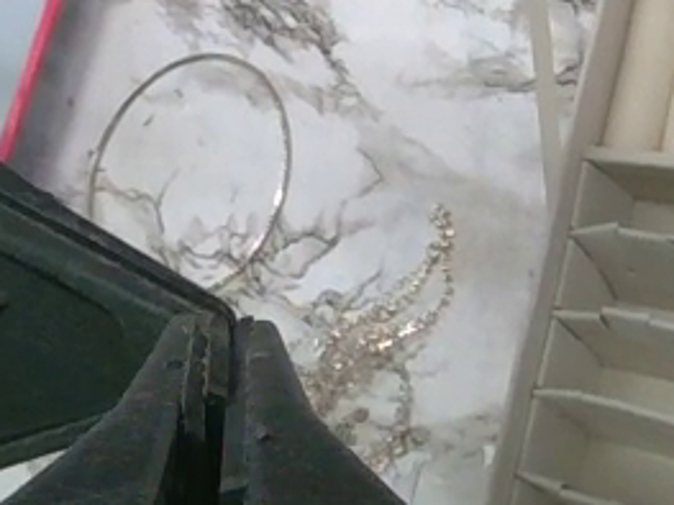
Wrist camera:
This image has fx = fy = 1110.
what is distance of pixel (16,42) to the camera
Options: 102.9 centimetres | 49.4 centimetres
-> 49.4 centimetres
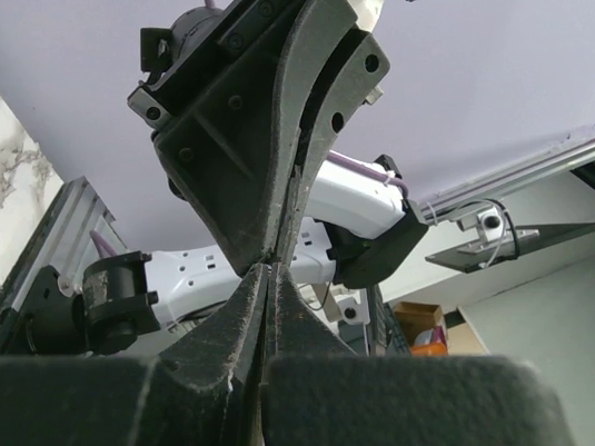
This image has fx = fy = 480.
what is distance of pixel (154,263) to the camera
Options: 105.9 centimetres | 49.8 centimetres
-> 49.8 centimetres
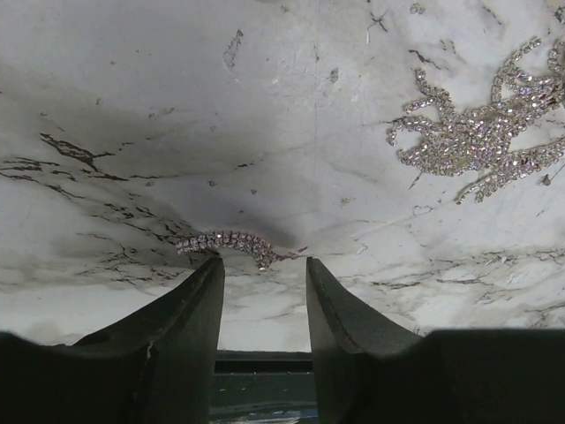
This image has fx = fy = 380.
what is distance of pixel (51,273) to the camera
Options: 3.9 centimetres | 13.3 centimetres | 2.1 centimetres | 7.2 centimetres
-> 13.3 centimetres
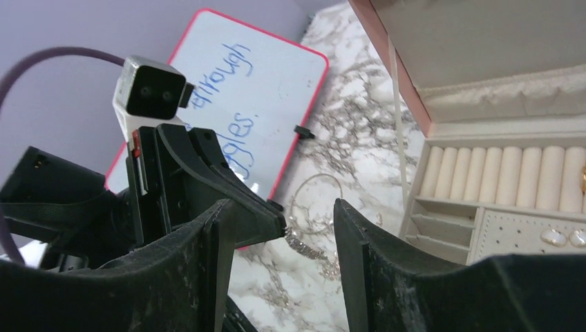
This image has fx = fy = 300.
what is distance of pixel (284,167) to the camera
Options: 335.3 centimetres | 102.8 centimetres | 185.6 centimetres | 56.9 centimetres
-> 56.9 centimetres
